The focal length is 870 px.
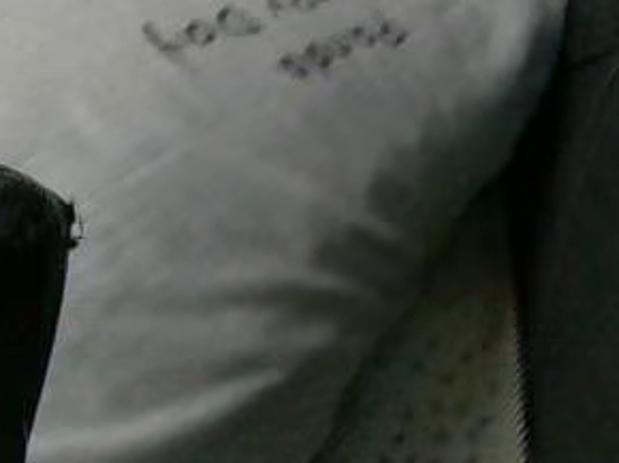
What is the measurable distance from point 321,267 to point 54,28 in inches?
6.67

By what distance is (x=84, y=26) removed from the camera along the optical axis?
0.403 meters

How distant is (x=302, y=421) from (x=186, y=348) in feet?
0.216

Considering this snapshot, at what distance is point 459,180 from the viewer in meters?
0.461

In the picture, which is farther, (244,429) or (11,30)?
(11,30)

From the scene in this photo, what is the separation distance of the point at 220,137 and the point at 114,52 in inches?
2.73

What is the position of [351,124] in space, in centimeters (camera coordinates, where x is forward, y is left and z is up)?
(40.8, -1.9, 5.0)

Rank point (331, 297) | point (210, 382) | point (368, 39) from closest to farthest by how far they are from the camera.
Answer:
1. point (210, 382)
2. point (331, 297)
3. point (368, 39)

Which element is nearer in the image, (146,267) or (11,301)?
(11,301)

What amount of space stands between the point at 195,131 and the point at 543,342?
22.2cm

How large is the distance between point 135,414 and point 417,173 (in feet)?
0.634

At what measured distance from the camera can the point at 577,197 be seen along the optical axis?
0.444 m

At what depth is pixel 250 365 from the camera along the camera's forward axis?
33.5 centimetres

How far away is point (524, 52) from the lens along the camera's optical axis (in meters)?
0.487

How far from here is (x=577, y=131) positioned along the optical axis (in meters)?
0.456

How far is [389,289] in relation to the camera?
1.357 feet

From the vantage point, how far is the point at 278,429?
0.342 metres

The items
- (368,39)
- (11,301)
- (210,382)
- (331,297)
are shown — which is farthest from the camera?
(368,39)

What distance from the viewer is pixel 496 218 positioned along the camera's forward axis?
56.1 centimetres

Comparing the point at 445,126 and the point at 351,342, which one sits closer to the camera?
the point at 351,342

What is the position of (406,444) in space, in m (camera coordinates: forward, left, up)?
(0.459, -0.050, -0.110)

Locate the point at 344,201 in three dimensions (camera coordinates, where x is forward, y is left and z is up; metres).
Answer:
(0.389, -0.016, 0.013)
